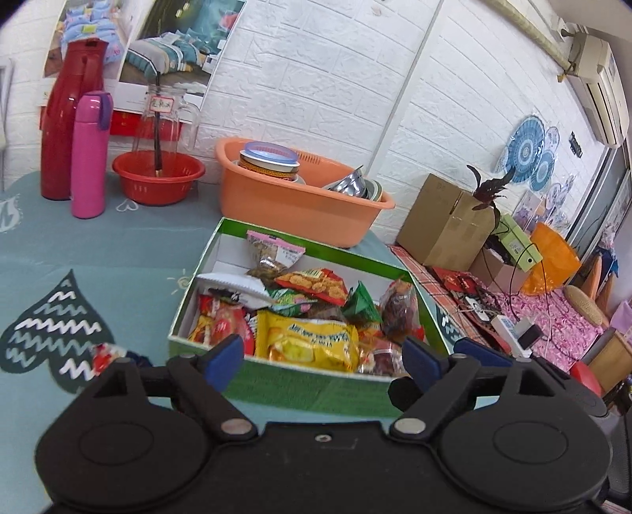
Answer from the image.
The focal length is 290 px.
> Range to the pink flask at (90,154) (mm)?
Roughly 298 millimetres
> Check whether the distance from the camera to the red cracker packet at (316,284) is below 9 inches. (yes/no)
No
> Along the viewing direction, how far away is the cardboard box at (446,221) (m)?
Roughly 0.758 metres
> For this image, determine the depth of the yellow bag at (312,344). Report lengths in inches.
Roughly 9.8 inches
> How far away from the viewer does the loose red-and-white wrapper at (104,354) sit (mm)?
Roughly 174 millimetres
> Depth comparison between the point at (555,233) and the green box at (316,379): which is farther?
The point at (555,233)
